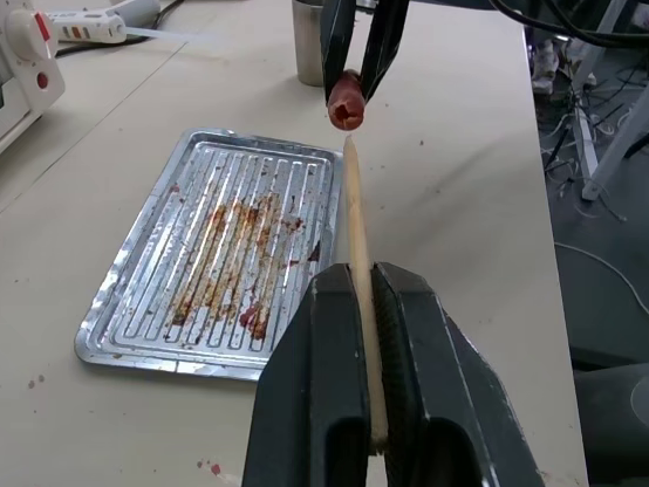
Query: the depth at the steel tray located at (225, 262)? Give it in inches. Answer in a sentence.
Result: The camera sees the steel tray located at (225, 262) at a depth of 11.8 inches.
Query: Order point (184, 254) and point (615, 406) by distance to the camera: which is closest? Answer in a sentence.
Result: The nearer to the camera, of point (184, 254) and point (615, 406), is point (184, 254).
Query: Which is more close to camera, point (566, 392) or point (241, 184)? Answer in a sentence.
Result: Of point (566, 392) and point (241, 184), the one in front from the camera's view is point (566, 392).
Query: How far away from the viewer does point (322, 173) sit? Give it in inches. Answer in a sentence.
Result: The image puts point (322, 173) at a depth of 14.7 inches.
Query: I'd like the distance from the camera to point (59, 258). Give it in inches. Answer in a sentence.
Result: Point (59, 258) sits 11.9 inches from the camera.
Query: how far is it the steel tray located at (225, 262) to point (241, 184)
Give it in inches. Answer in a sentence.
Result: The steel tray located at (225, 262) and point (241, 184) sit about 3.2 inches from each other.
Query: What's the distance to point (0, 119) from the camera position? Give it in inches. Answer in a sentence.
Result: Point (0, 119) has a depth from the camera of 13.3 inches.
